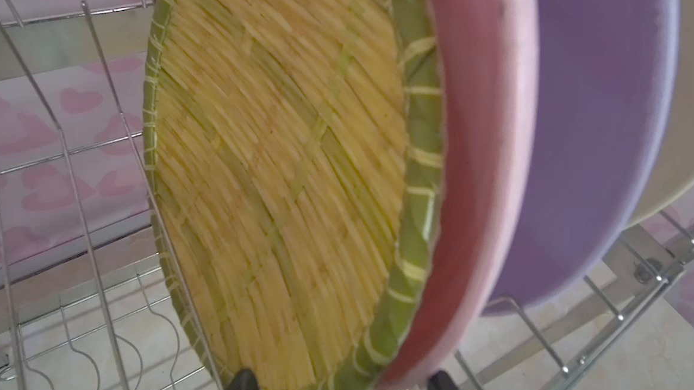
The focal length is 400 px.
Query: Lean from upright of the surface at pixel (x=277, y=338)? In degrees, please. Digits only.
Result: 26
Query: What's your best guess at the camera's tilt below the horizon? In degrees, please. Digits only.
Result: 53
